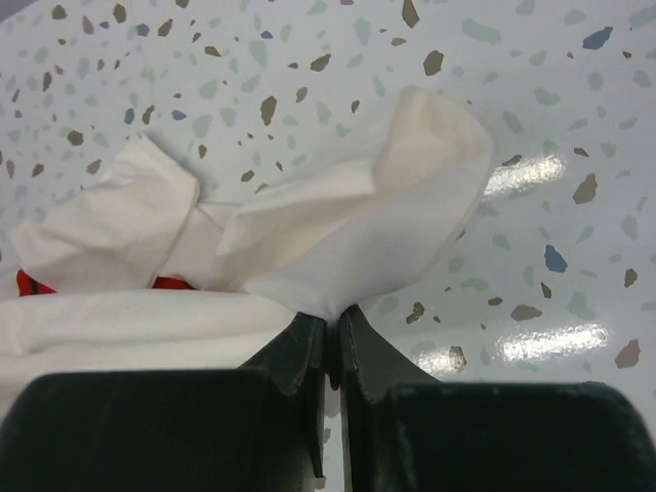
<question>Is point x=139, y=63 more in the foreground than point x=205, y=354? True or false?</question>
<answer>false</answer>
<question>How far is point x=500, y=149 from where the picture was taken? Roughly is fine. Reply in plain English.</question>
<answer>It's roughly 296 millimeters from the lens.</answer>
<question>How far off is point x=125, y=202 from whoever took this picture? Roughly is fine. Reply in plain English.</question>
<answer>Roughly 364 millimeters.</answer>
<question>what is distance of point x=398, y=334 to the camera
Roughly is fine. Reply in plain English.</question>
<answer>I'd estimate 326 millimeters.</answer>
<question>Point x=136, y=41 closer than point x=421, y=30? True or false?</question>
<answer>false</answer>
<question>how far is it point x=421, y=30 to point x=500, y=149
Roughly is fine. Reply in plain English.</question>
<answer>I get 110 millimeters.</answer>
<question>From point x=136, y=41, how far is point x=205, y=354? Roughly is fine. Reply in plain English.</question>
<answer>Around 304 millimeters.</answer>
